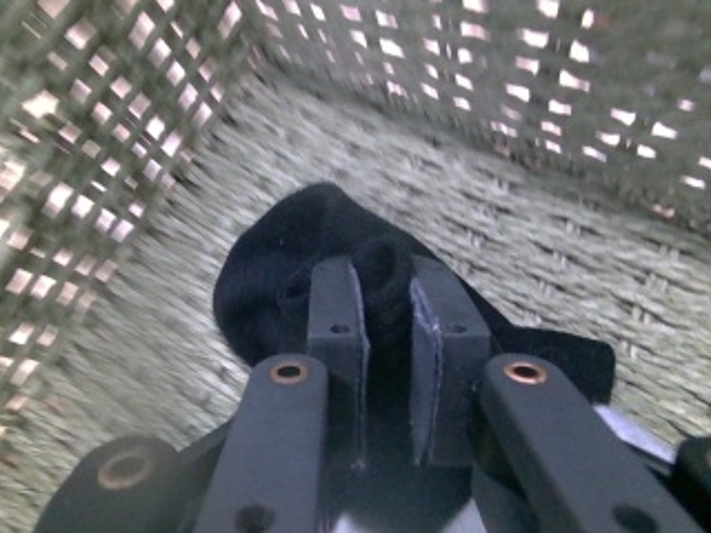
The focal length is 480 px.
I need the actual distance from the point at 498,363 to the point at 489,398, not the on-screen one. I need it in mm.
I get 7 millimetres.
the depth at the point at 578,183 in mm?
Around 155 millimetres.
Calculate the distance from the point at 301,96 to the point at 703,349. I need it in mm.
Straight line: 152 millimetres.
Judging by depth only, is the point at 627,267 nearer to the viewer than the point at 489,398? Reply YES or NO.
NO
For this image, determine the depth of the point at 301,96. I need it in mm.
That's 180 millimetres.
